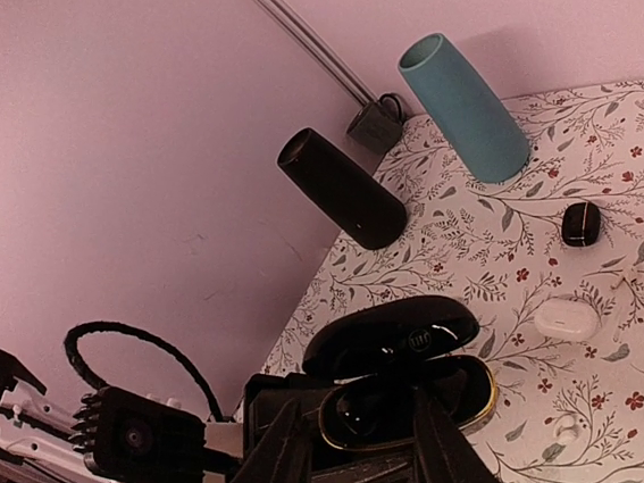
After spinning the image a half circle, would the teal vase seen at [463, 107] lie left or right of centre?
Left
Which image half, left or right, should the arm drop a lid in so it is on the other side from the teal vase seen at [463, 107]?
Left
